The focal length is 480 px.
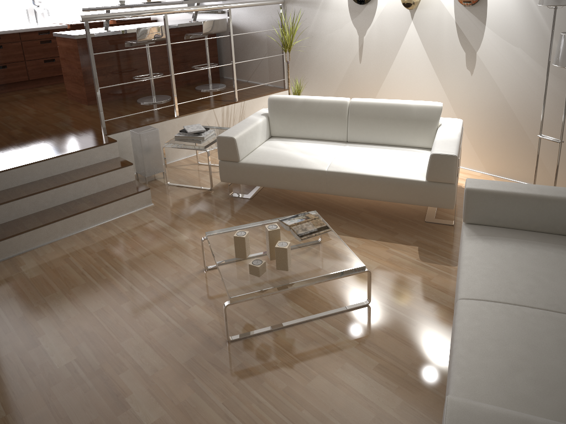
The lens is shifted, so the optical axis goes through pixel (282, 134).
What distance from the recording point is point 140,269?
10.0 feet

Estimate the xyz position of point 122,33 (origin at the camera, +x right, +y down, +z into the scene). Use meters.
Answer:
(-1.86, -1.17, 5.61)

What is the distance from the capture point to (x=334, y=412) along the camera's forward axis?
1.98 metres

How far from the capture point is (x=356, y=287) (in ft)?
9.09

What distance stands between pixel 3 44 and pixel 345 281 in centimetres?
565

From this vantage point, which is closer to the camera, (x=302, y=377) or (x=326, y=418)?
(x=326, y=418)

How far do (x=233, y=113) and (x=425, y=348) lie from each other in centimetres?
349

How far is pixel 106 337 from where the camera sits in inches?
97.4

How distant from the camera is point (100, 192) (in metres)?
3.87

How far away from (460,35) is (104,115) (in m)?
3.53

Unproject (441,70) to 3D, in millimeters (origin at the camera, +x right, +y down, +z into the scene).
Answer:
(1412, -572, 4300)

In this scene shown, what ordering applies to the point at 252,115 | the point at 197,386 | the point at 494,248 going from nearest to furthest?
the point at 197,386 → the point at 494,248 → the point at 252,115

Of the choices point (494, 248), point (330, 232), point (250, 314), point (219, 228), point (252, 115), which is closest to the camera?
point (494, 248)

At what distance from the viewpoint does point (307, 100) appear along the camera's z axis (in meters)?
4.11

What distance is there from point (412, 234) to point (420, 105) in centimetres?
104

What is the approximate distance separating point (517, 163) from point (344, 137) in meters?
1.45

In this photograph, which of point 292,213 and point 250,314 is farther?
point 292,213

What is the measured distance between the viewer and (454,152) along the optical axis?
3145 mm

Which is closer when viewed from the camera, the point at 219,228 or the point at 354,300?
the point at 354,300

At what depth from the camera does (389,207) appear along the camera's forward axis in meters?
3.70

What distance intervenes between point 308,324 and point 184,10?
10.7ft

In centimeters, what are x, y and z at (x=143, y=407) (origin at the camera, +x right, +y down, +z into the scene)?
(-59, 116, 205)

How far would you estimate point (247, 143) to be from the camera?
3848 millimetres
